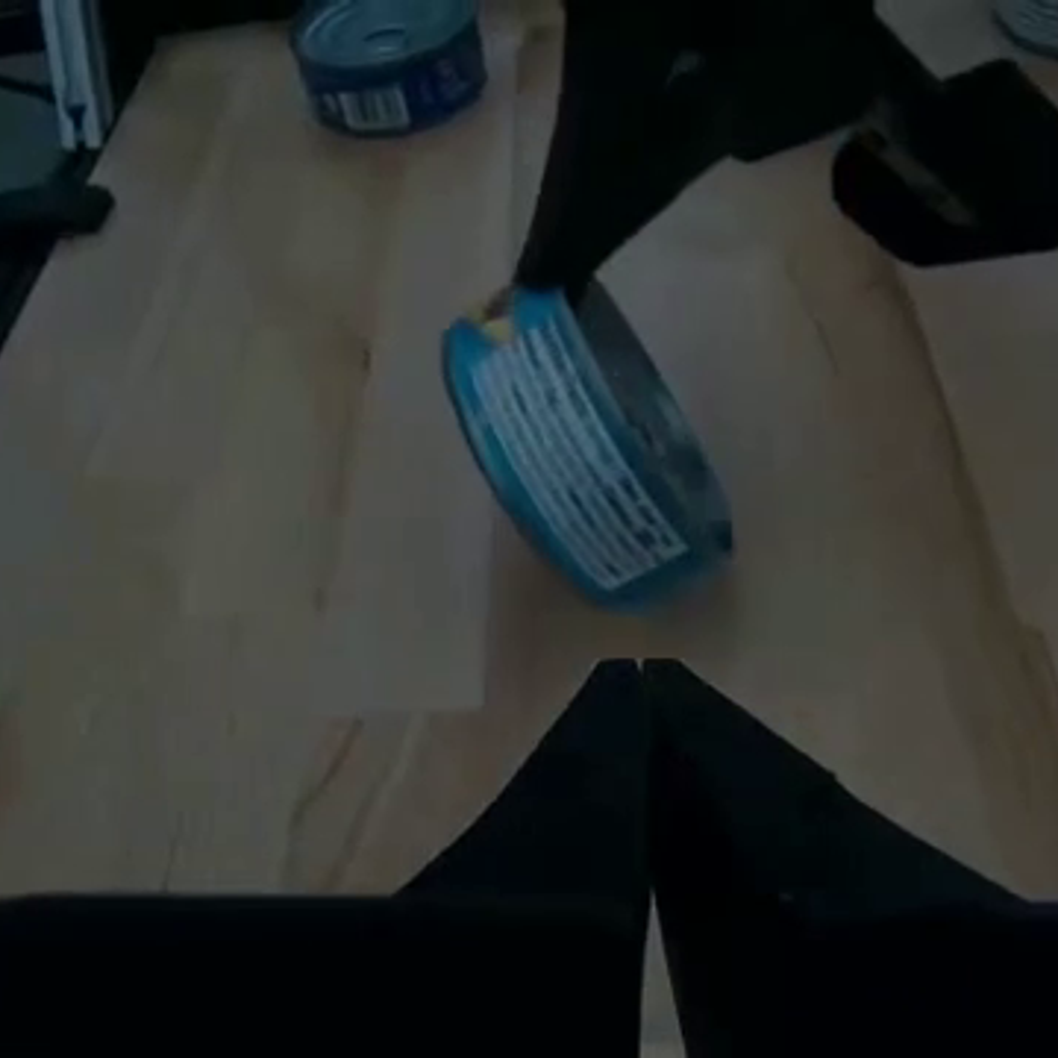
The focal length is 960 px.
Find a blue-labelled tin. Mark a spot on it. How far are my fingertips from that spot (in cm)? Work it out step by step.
Where the fingertips would meet: at (643, 696), depth ≈ 10.9 cm
Blue-labelled tin: at (586, 451), depth ≈ 20.1 cm
Forward = object depth - fingertip depth = 20.1 - 10.9 = 9.2 cm
Right of the fingertips ≈ -0.3 cm
Down from the fingertips ≈ -3.6 cm
Distance = √(forward² + right² + down²) = √(9.2² + (-0.3)² + (-3.6)²) = 9.9 cm
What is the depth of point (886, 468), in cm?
27.9
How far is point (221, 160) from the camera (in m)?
0.43
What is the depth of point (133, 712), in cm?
25.8
